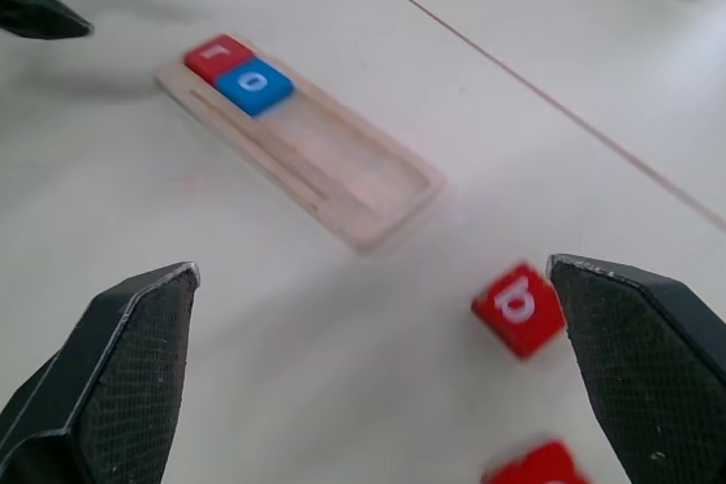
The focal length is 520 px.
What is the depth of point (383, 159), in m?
0.259
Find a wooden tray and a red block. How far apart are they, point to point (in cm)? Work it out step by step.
Wooden tray: pixel (355, 178), depth ≈ 25.2 cm
Red block: pixel (521, 306), depth ≈ 20.2 cm
Difference in the image plane ≈ 8.5 cm
Depth difference = 25.2 - 20.2 = 5.0 cm
Total distance = √(difference in the image plane² + depth difference²) = √(8.5² + 5.0²) = 9.9 cm
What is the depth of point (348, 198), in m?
0.245
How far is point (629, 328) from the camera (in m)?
0.077
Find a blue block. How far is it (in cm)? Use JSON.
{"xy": [254, 85], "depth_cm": 27.9}
